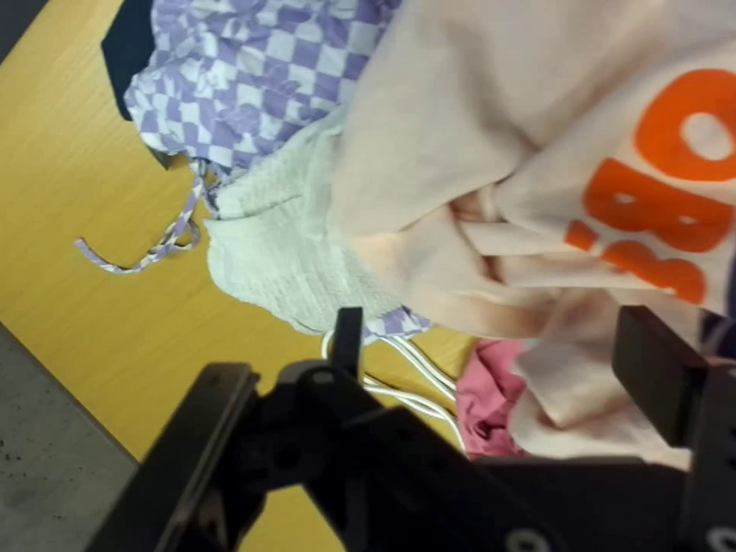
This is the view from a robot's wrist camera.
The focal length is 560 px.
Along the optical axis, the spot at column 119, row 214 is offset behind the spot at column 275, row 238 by 16.2 centimetres.
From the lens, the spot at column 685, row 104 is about 20.3 centimetres away.
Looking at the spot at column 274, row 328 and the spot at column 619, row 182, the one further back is the spot at column 274, row 328.
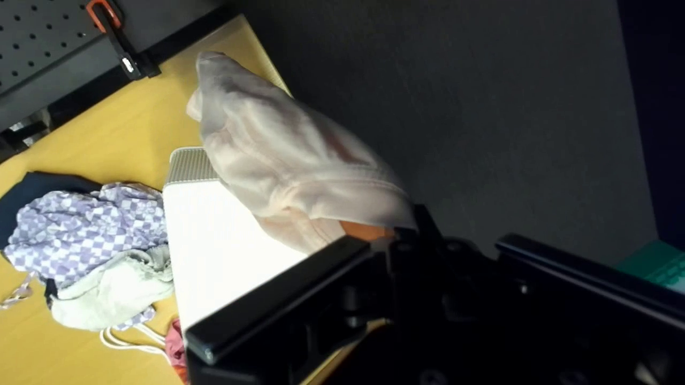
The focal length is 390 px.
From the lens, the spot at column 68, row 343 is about 79.6 centimetres away.
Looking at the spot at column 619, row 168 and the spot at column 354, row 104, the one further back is the spot at column 619, row 168.
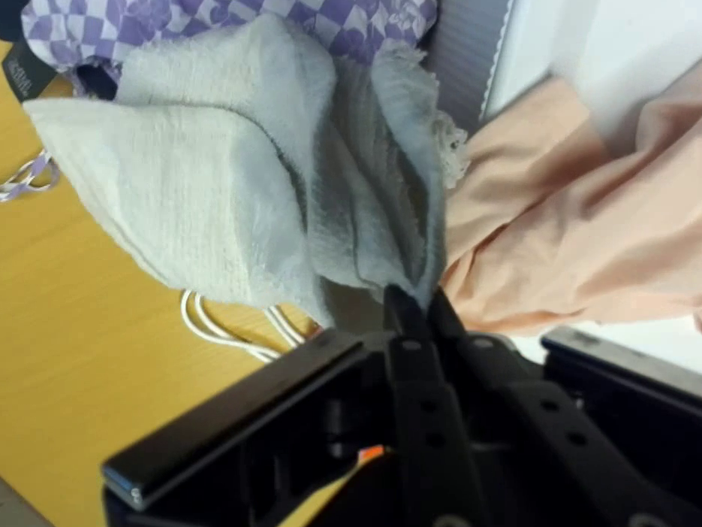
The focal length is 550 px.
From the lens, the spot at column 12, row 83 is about 40.9 centimetres away.
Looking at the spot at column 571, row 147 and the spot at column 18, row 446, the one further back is the spot at column 18, row 446.
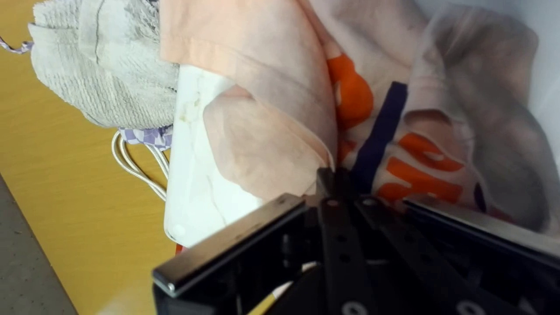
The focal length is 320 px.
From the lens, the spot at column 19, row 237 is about 61.8 centimetres away.
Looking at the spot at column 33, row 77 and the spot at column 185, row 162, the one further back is the spot at column 33, row 77.
